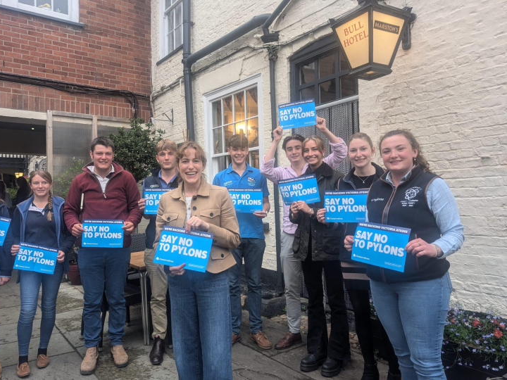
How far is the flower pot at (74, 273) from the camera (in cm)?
661.1
